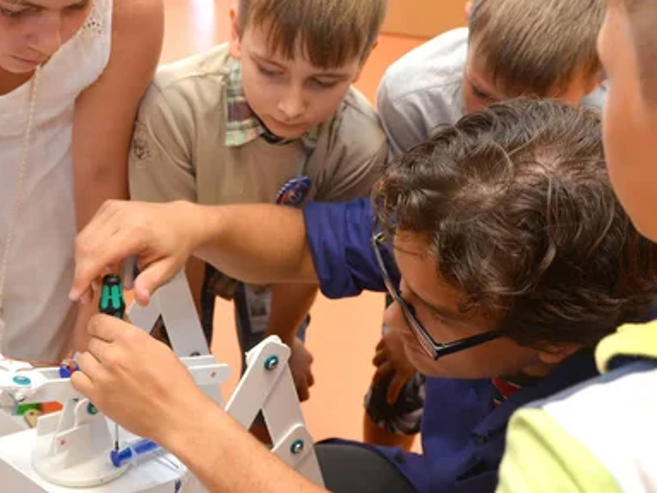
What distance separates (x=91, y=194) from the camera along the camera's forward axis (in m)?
1.40

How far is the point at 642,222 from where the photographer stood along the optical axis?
63cm

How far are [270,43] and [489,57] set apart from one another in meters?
0.28

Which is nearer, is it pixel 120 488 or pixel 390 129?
pixel 120 488

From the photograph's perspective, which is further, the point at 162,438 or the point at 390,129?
the point at 390,129

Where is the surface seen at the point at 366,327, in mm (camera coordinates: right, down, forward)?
(81, 174, 2223)

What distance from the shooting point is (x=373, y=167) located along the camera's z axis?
1.37 meters

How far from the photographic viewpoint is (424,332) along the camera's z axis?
39.3 inches

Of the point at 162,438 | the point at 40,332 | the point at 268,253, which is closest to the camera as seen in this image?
the point at 162,438

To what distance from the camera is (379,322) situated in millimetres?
2242

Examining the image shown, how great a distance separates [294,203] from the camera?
1.36 metres

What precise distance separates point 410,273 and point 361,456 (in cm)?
34

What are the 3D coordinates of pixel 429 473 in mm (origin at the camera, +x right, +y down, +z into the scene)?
(113, 254, 1168)

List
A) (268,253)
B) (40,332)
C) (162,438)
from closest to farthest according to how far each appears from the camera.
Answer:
(162,438), (268,253), (40,332)

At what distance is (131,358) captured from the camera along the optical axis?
2.95ft

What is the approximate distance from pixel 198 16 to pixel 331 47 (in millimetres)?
2510

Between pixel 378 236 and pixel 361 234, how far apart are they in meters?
0.18

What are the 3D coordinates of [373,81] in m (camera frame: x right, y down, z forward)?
(0.14, -0.51, 3.15)

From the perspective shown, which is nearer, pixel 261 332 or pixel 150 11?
pixel 150 11

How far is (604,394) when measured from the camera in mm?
579

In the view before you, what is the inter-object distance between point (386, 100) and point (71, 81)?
0.44m

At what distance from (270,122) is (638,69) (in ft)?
2.44

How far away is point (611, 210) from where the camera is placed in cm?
91
